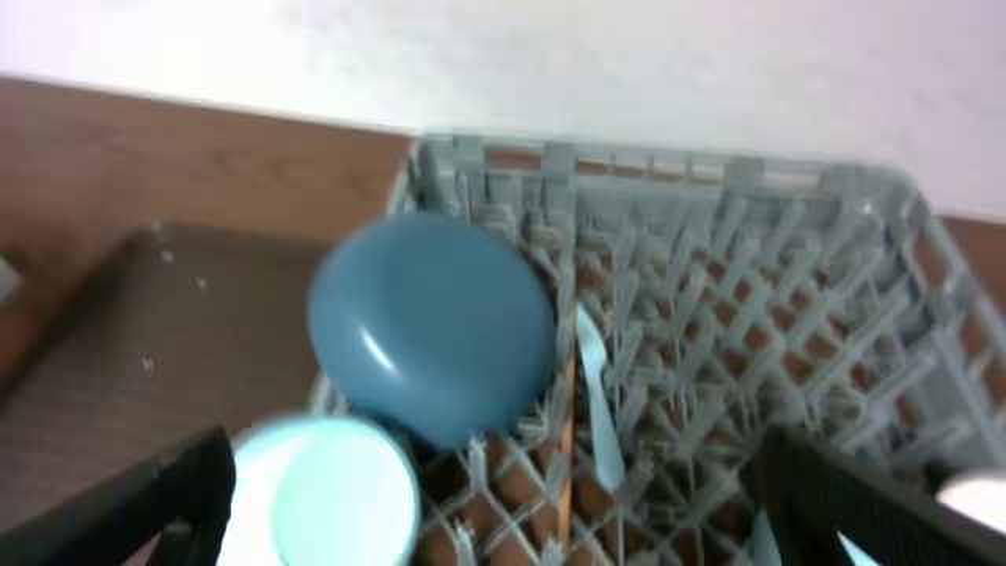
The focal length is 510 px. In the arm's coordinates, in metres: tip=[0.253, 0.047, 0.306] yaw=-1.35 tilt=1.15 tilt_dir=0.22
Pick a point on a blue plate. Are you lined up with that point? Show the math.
Blue plate: pixel (433, 321)
Going straight down, the gripper lands: below the picture
Offset right in the picture ≈ -0.050 m
Offset up in the picture ≈ 0.179 m
Picture right, in the arm's axes = (cos(yaw), sin(yaw)) = (cos(-1.35), sin(-1.35)) = (0.219, -0.976)
Picture up, in the arm's axes = (-sin(yaw), cos(yaw)) = (0.976, 0.219)
Move = offset right · picture right + offset up · picture up = -0.050 · (0.219, -0.976) + 0.179 · (0.976, 0.219) = (0.164, 0.088) m
Goal = tip + move = (0.253, 0.047) + (0.164, 0.088) = (0.417, 0.135) m
Distance to move = √(0.164² + 0.088²) = 0.186 m
Lined up (within 0.02 m)? 0.186 ≥ 0.02, so no
